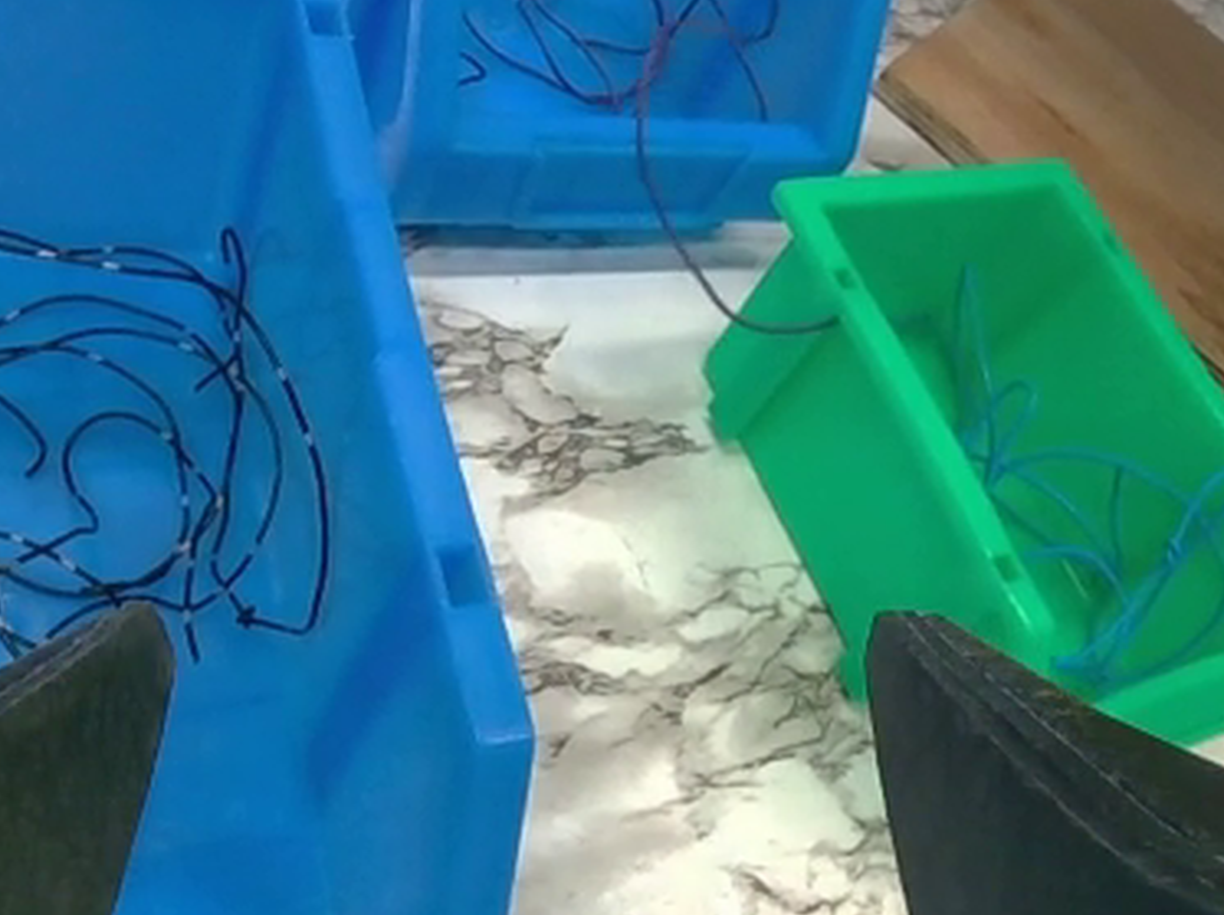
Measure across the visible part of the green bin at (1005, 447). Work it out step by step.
Real size ≈ 13.2 cm
Opposite edges: (805, 561), (1196, 360)
Size in pixels = sqrt((1196 - 805)^2 + (561 - 360)^2) = 440 px
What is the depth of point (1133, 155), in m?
0.558
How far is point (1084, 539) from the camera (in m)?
0.428
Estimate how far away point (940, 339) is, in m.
0.458
